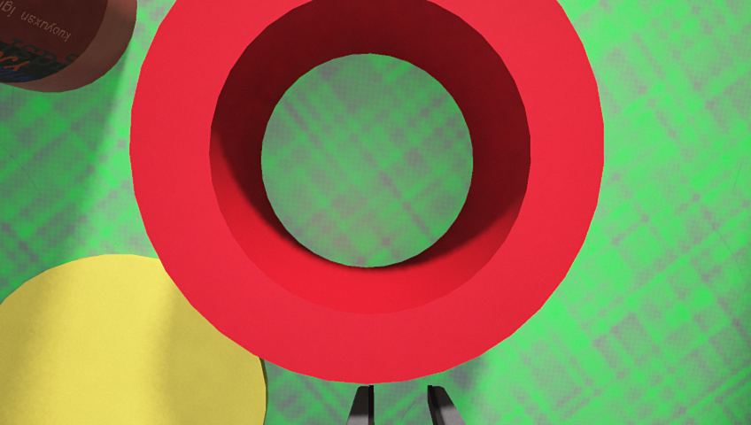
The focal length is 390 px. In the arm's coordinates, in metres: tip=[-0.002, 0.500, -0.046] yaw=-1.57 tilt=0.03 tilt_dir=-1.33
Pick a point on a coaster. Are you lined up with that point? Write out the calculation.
Coaster: at (120, 352)
Where the gripper would land: (393, 356)
Gap right in the picture ≈ -0.098 m
Gap up in the picture ≈ 0.004 m
Picture right, in the arm's axes = (cos(yaw), sin(yaw)) = (cos(-1.57), sin(-1.57)) = (0.001, -1.000)
Picture up, in the arm's axes = (-sin(yaw), cos(yaw)) = (1.000, 0.001)
Move = gap right · picture right + gap up · picture up = -0.098 · (0.001, -1.000) + 0.004 · (1.000, 0.001) = (0.004, 0.098) m
Goal = tip + move = (-0.002, 0.500) + (0.004, 0.098) = (0.002, 0.598) m
Distance to move = √(0.004² + 0.098²) = 0.098 m
Lined up (within 0.02 m)? 0.098 ≥ 0.02, so no
